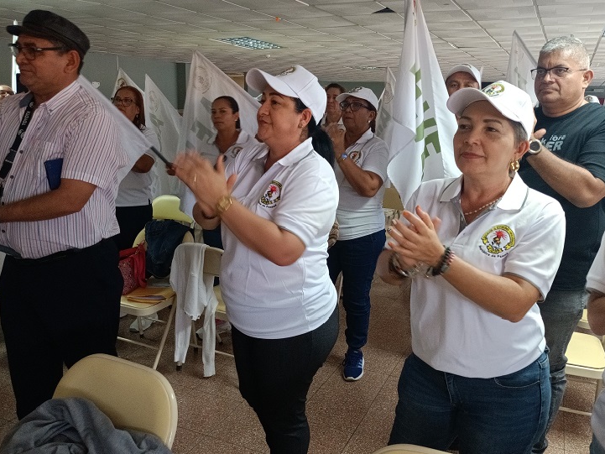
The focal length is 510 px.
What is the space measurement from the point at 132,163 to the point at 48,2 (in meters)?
5.73

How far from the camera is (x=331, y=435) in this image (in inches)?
94.3

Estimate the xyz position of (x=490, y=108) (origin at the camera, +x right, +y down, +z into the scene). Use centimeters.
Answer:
(48, -30, 126)

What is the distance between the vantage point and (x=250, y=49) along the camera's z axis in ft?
33.6

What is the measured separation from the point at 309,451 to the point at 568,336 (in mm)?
1210

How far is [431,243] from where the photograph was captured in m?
1.13

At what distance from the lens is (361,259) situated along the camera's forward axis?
2.86 m

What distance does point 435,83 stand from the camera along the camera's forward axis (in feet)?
8.43

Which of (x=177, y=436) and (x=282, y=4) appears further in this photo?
(x=282, y=4)

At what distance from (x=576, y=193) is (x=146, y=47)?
10389 mm

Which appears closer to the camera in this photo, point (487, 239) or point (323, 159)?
point (487, 239)

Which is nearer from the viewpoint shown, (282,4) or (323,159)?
(323,159)

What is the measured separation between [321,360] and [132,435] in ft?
2.13

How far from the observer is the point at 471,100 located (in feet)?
4.30

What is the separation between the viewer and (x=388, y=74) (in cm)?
318

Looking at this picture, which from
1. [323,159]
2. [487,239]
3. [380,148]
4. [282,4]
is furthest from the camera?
[282,4]

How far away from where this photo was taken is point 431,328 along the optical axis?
1311 millimetres

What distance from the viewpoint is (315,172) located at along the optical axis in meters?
1.54

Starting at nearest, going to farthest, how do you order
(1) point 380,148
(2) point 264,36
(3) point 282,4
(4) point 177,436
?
1. (4) point 177,436
2. (1) point 380,148
3. (3) point 282,4
4. (2) point 264,36

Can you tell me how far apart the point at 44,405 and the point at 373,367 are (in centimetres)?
212

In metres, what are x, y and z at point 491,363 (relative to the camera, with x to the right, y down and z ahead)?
(0.47, 0.34, 1.24)

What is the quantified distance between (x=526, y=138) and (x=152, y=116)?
374cm

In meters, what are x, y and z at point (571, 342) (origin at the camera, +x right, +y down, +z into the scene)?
(1.30, 0.56, 2.41)
